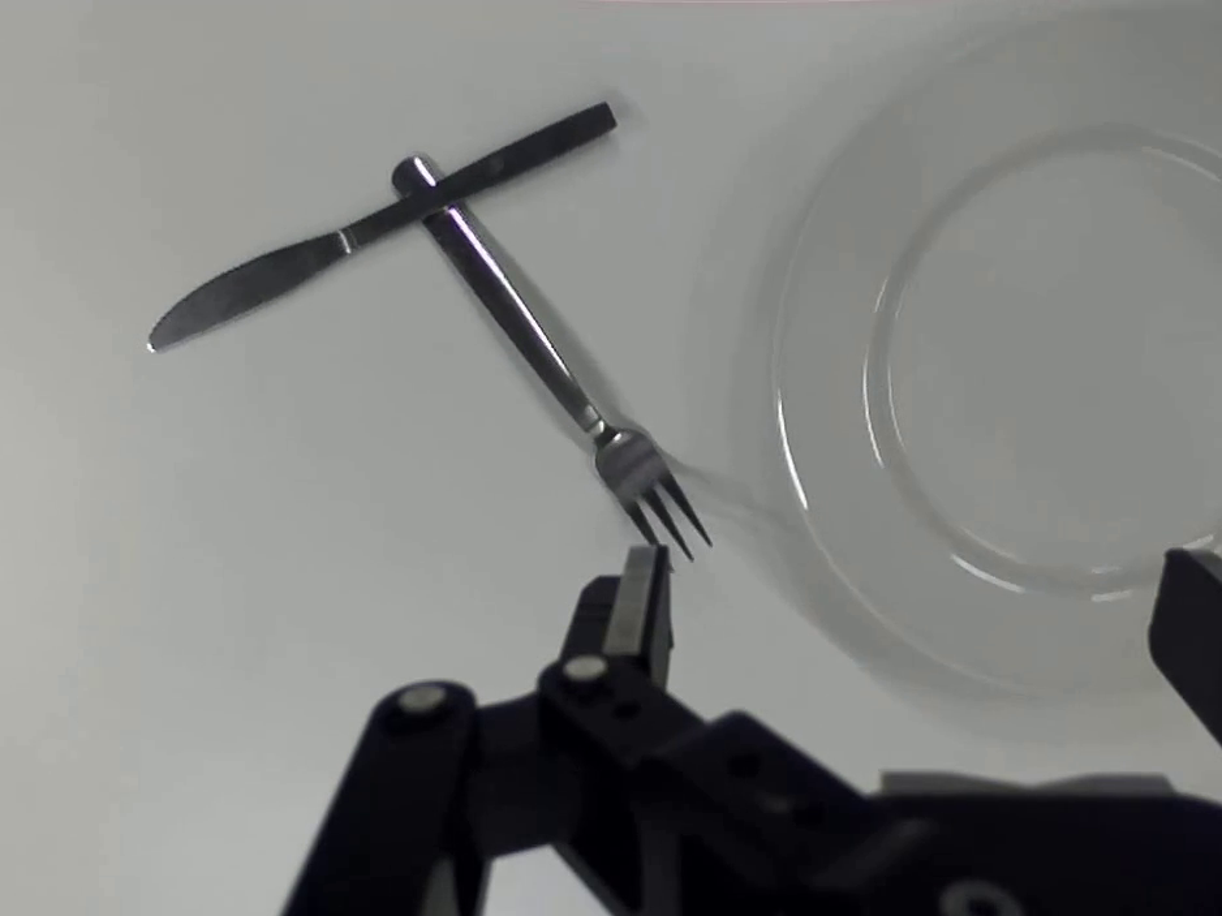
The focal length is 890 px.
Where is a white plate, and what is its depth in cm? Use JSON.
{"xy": [1118, 334], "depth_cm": 34.7}
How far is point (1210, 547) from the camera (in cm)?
35.7
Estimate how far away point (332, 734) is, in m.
0.374
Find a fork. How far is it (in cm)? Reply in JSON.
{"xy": [632, 467], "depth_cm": 35.8}
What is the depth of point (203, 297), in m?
0.349
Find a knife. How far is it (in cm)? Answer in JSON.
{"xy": [250, 284], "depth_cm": 34.8}
